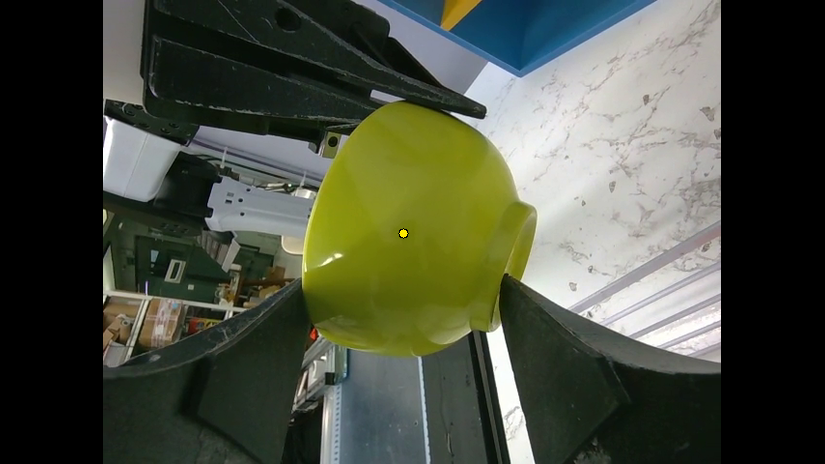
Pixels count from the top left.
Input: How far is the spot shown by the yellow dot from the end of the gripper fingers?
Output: 0.039 metres
